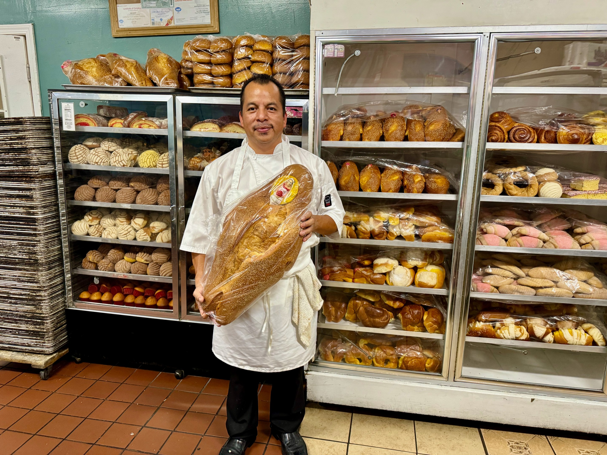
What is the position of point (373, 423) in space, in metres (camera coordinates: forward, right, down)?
(2.23, 0.40, 1.12)

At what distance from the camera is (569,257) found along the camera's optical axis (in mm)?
2234

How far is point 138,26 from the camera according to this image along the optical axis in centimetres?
288

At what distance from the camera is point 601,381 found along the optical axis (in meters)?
2.19

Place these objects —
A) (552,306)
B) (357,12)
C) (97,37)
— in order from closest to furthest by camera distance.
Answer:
(357,12)
(552,306)
(97,37)

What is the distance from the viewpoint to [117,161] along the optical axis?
2498 mm

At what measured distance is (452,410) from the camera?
86.2 inches

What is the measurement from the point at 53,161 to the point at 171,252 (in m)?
0.99

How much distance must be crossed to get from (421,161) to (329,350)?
1.27 meters

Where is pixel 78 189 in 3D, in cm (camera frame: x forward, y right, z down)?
(261, -150, -25)

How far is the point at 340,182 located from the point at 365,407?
1.32 m

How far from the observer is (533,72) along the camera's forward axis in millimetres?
2162

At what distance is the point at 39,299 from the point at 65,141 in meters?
1.05

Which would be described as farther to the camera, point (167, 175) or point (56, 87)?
point (56, 87)

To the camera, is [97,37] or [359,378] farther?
[97,37]

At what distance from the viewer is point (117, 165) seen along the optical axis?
8.20 ft

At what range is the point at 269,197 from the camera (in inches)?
63.3

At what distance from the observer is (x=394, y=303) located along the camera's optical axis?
2.32 m

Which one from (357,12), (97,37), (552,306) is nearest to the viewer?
(357,12)

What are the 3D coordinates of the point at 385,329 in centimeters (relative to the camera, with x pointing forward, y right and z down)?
(231, 48, 60)

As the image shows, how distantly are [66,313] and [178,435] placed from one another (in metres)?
1.28

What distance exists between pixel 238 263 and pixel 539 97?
203cm

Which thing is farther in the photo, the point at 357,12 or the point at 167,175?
the point at 167,175
